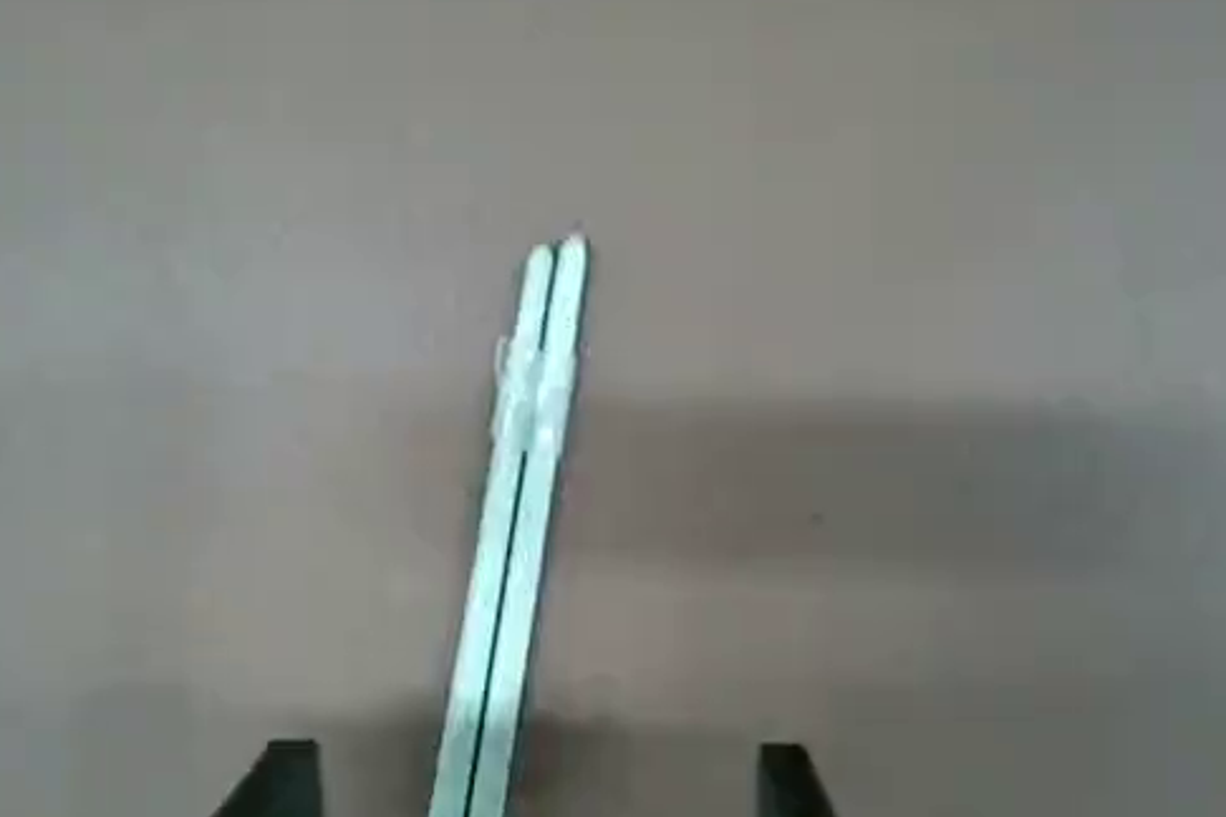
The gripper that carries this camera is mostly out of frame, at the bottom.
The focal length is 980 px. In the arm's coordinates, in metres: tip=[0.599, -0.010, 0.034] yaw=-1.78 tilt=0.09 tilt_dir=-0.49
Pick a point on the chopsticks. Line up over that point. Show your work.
Chopsticks: at (510, 571)
Where the gripper would land: (551, 712)
Error right in the picture: about -0.008 m
Error up in the picture: about 0.028 m
Picture right, in the arm's axes = (cos(yaw), sin(yaw)) = (cos(-1.78), sin(-1.78)) = (-0.208, -0.978)
Picture up, in the arm's axes = (-sin(yaw), cos(yaw)) = (0.978, -0.208)
Move = error right * picture right + error up * picture up = -0.008 * (-0.208, -0.978) + 0.028 * (0.978, -0.208) = (0.029, 0.002) m
Target = tip + move = (0.599, -0.010) + (0.029, 0.002) = (0.628, -0.008) m
Length of the move = sqrt(0.029^2 + 0.002^2) = 0.029 m
Already lined up (within 0.02 m)? 0.029 >= 0.02, so no
